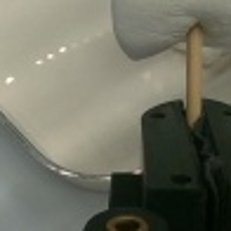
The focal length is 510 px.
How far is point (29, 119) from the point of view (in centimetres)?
20.4

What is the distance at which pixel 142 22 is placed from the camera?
0.412 feet

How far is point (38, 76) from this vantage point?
21.8 centimetres

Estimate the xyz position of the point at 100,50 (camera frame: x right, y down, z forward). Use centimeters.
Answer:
(-0.6, -2.8, 22.7)

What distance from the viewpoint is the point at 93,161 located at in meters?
0.19

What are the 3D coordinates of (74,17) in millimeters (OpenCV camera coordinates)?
(-19, -46, 242)

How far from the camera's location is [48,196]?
0.18m

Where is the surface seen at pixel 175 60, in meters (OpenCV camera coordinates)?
(0.026, -0.024, 0.222)

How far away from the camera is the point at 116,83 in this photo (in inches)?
8.43

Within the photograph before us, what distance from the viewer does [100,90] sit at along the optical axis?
21.2 centimetres

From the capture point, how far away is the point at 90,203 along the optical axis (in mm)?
180

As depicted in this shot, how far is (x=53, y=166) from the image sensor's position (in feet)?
0.55
